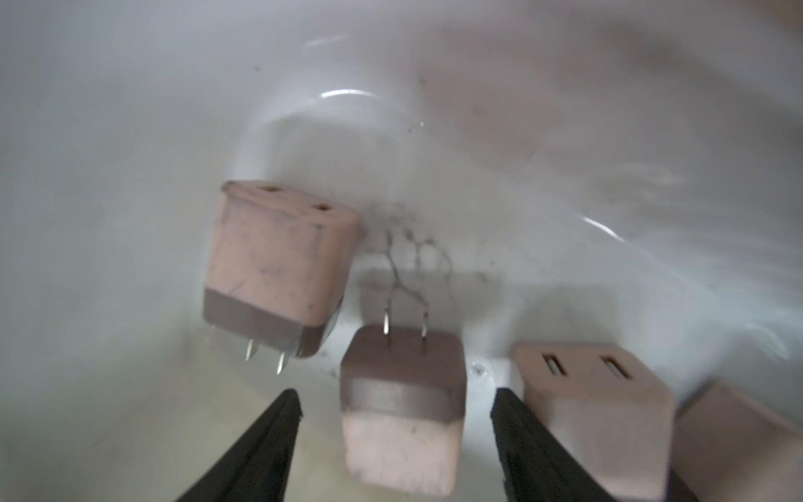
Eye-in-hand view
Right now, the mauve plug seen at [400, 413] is 9mm from the gripper tips.
